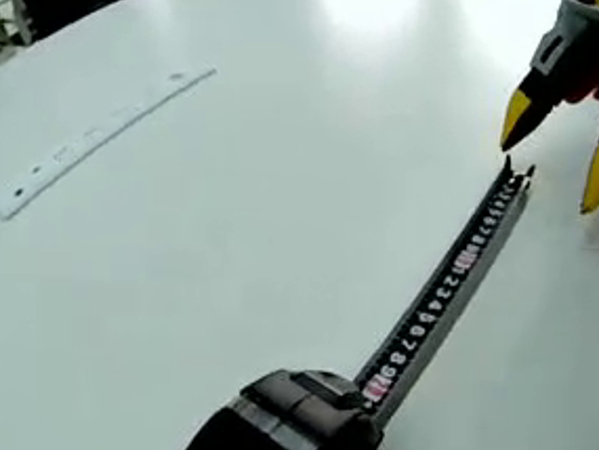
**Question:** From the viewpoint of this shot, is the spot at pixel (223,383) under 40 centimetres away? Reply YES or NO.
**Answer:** YES

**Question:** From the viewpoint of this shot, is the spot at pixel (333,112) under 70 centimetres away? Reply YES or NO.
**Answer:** YES

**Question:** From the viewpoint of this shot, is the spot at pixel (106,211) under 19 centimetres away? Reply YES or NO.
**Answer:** NO

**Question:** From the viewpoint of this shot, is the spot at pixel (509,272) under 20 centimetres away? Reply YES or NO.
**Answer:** NO

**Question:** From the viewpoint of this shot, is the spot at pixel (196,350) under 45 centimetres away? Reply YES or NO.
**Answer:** YES

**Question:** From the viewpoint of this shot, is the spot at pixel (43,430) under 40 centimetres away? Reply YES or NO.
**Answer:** YES

